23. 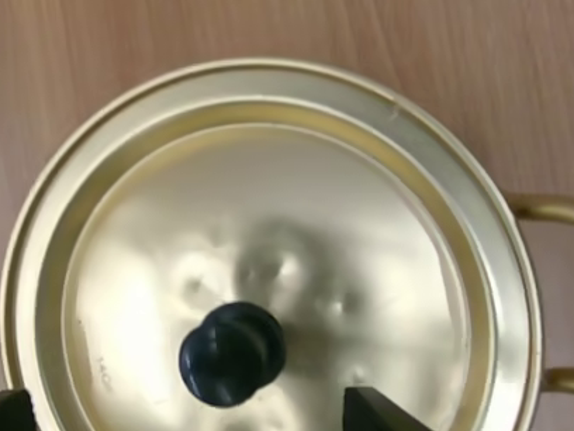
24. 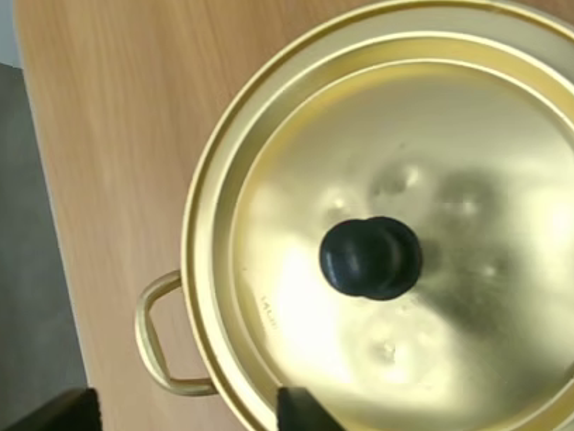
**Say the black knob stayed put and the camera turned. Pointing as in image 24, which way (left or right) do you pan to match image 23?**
Right.

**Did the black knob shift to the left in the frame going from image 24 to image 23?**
Yes.

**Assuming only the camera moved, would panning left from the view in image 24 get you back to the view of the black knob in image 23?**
No.

